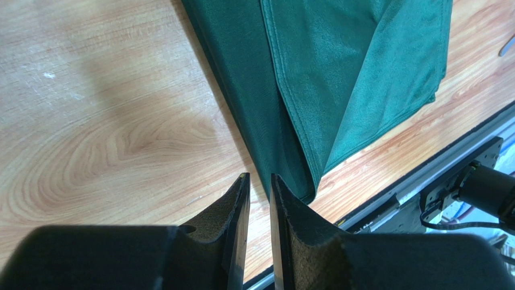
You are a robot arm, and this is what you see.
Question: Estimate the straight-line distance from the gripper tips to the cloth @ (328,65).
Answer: 4.3 in

